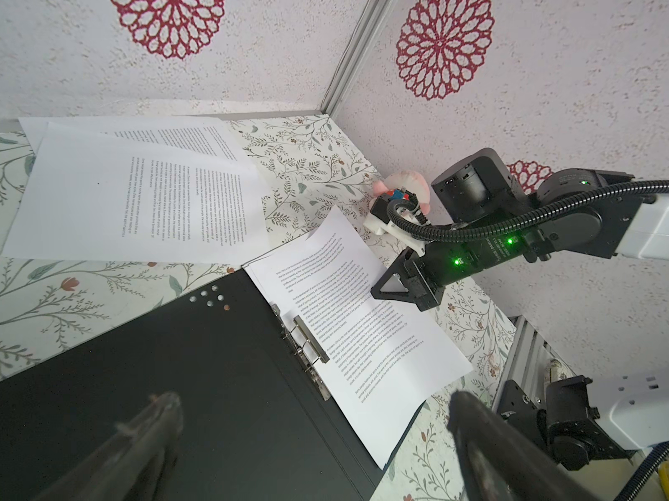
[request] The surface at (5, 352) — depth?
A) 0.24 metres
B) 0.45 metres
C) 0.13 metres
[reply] A
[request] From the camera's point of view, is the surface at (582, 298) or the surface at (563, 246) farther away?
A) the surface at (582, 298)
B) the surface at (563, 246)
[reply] A
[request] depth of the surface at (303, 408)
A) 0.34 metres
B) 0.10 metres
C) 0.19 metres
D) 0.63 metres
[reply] A
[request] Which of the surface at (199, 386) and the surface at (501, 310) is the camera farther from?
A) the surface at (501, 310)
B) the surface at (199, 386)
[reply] A
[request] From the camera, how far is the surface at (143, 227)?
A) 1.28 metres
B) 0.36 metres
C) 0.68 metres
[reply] B
